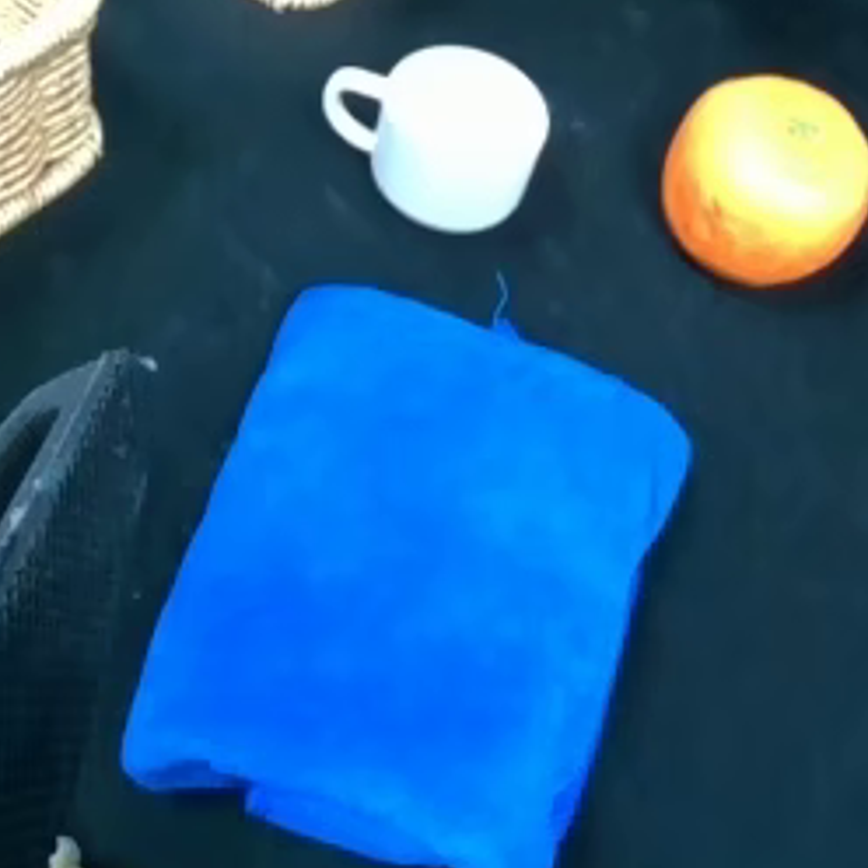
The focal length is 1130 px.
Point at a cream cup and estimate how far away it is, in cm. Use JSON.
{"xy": [460, 138], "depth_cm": 36.6}
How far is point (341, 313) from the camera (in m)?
0.333
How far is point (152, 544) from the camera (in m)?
0.312
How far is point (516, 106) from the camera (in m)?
0.375
